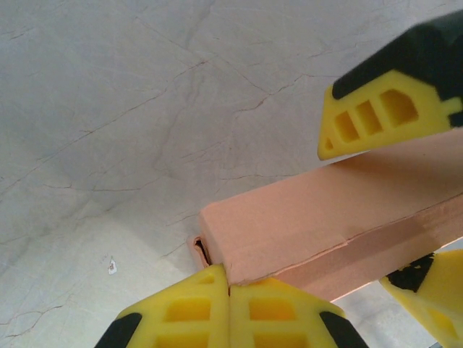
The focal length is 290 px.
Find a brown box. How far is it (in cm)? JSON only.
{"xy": [327, 230], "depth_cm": 9.0}
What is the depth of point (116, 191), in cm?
19.3
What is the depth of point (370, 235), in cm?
9.1
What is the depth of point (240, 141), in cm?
21.6
